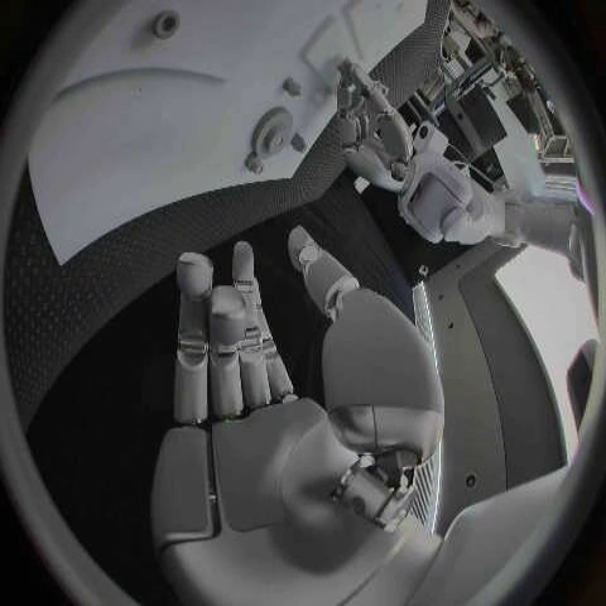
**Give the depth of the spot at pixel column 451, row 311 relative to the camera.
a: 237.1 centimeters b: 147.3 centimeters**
b

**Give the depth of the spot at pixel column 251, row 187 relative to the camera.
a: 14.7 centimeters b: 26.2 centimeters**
b

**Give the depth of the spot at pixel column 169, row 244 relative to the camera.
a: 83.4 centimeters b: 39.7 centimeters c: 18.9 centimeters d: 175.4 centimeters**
c

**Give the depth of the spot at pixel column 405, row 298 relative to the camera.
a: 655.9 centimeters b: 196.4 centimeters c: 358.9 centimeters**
b

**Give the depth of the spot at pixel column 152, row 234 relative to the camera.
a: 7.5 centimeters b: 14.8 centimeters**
b

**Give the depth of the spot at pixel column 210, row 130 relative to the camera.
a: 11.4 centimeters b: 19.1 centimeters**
a

